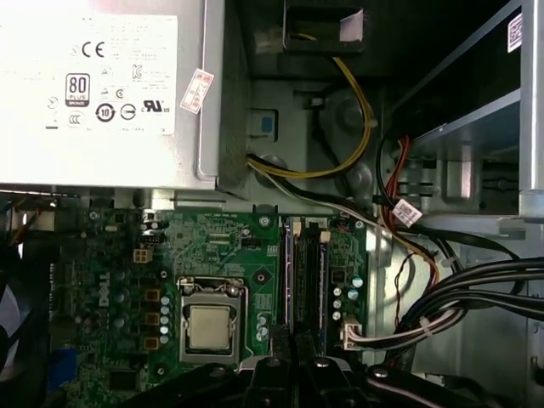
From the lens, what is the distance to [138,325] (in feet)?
0.84

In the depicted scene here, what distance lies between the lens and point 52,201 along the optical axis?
236mm

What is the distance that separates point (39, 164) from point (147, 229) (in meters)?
0.14

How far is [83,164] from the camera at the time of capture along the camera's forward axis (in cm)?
11.9

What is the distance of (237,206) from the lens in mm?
267

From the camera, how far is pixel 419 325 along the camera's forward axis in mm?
199

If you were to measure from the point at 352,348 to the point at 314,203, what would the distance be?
107 mm

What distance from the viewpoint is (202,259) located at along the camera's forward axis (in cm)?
25.9

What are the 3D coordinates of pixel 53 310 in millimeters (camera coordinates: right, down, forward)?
(-166, 79, 256)

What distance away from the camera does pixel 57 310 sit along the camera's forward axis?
257mm

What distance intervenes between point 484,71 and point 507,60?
16 mm

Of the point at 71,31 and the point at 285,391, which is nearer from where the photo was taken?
the point at 285,391

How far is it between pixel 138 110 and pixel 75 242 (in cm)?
18.3

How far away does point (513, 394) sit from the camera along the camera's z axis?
0.27m

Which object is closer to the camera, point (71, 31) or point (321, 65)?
point (71, 31)

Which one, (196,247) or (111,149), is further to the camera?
(196,247)

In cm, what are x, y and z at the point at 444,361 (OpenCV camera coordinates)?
(14.4, 12.7, 27.5)
